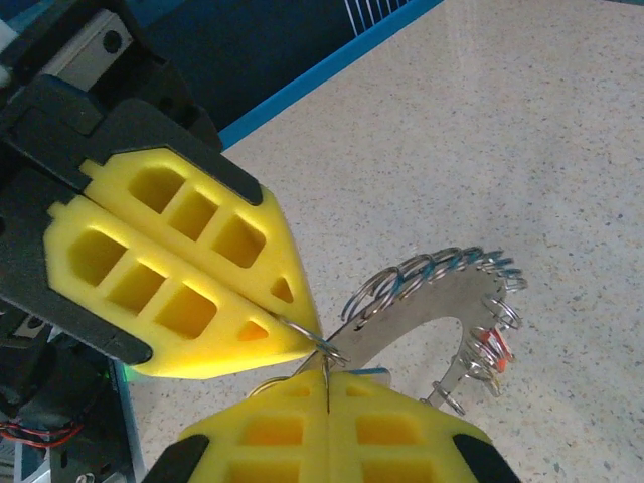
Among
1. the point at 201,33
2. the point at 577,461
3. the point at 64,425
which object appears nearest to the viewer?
the point at 577,461

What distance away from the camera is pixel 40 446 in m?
0.326

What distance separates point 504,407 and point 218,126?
563 millimetres

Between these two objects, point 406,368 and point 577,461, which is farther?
point 406,368

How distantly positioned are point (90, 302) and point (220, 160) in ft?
0.137

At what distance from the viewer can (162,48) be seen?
0.534 m

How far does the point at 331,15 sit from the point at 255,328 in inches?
26.18

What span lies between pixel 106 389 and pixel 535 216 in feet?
1.405

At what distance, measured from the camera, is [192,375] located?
0.089 m

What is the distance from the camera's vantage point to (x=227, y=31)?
1.853ft

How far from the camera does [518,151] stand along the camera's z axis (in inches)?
15.28

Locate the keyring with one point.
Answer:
[433,302]

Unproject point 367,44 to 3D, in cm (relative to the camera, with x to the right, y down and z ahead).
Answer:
(7.1, -32.3, 62.9)

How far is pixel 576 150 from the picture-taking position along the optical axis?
0.365 meters

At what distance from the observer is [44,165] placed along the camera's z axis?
84 mm

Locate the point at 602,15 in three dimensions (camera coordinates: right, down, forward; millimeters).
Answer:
(332, -274, 465)

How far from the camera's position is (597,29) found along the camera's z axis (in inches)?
17.88

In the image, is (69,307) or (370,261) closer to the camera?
(69,307)
